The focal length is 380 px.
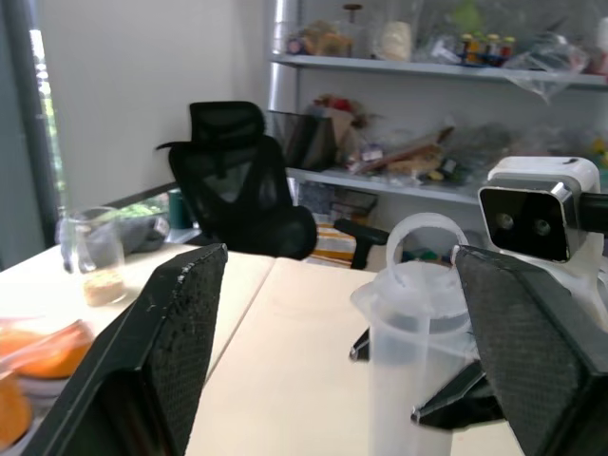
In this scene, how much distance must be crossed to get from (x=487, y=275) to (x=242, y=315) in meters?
0.462

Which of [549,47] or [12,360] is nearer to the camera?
[12,360]

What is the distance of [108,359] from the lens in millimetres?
59

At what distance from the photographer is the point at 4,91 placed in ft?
2.695

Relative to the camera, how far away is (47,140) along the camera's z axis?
855mm

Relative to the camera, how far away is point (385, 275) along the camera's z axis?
0.164 metres

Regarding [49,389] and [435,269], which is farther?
[49,389]

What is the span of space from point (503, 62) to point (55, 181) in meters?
1.435

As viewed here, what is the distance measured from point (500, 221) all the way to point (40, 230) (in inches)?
40.92

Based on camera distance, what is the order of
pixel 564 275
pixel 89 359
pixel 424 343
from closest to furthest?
pixel 89 359, pixel 424 343, pixel 564 275

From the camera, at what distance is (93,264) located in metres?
0.504

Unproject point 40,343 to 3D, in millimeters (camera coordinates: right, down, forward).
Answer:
(-233, 100, 324)

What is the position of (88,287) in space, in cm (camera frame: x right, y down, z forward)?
(-28.9, 7.7, 49.4)

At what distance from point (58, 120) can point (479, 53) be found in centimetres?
132.5

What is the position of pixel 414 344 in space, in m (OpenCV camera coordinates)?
(0.043, 0.045, 0.148)

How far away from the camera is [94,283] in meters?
0.498

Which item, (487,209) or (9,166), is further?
(9,166)

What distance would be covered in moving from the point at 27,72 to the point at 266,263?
699 mm

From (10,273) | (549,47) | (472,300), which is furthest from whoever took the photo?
(549,47)

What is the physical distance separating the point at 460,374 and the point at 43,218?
3.369ft

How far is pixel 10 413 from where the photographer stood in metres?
0.282

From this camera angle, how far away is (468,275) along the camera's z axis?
3.77 inches

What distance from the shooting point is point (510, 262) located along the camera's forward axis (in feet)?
0.269
